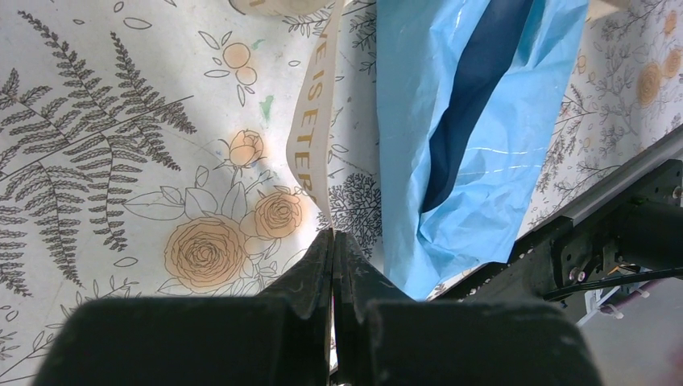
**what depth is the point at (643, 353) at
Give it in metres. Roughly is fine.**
0.44 m

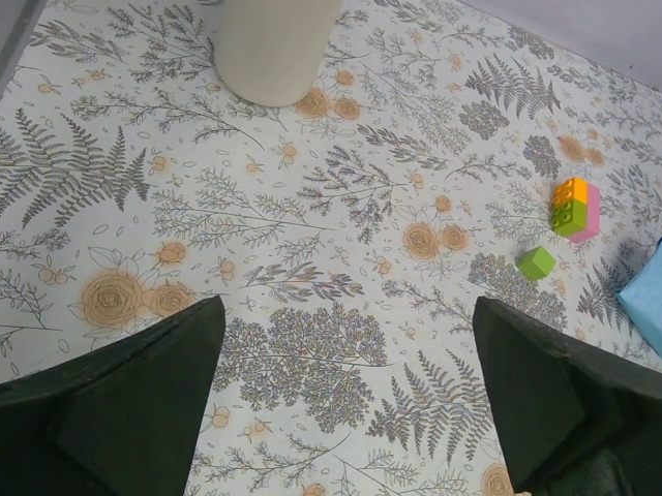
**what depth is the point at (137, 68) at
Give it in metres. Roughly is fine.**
0.41 m

